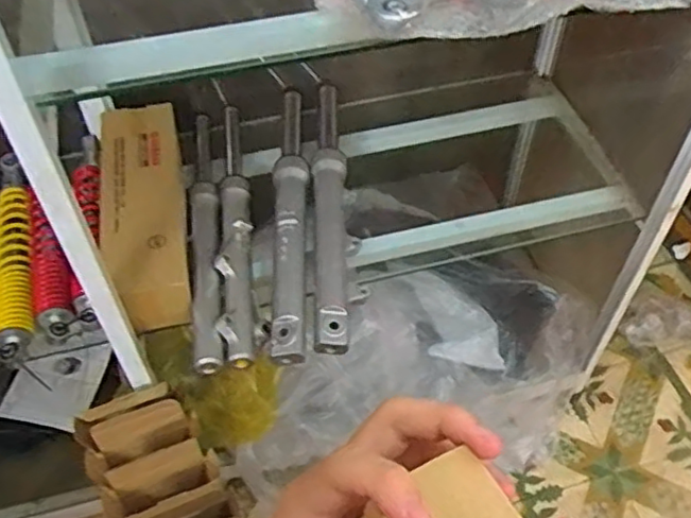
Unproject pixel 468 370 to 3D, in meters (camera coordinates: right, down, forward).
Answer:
(0.207, 0.188, 1.153)

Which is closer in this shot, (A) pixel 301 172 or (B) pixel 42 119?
(B) pixel 42 119

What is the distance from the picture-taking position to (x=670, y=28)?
1.088m

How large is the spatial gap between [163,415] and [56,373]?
0.410 metres

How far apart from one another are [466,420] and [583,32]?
3.322 feet

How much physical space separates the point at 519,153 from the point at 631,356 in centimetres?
47.1

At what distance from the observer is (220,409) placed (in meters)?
1.066

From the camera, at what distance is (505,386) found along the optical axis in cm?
114.1

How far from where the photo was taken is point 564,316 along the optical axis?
1.090 metres

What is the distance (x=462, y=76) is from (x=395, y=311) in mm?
411

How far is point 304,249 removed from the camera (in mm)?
902

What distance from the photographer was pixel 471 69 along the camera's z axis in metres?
1.148

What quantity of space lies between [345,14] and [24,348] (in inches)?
21.16

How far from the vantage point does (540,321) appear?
110.1cm

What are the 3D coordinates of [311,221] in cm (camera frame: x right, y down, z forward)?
(-4.6, -5.1, 92.9)

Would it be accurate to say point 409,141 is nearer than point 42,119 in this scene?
No

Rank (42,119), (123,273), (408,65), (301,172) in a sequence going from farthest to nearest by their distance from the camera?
(408,65) → (301,172) → (123,273) → (42,119)

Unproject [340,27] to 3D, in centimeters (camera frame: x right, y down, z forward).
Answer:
(-0.5, -22.0, 64.9)

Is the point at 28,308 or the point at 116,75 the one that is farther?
the point at 28,308

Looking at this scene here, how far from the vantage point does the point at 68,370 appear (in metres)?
1.188

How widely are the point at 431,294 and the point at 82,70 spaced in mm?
687

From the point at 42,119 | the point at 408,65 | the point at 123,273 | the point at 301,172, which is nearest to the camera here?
the point at 42,119

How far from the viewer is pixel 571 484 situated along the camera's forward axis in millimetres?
1214
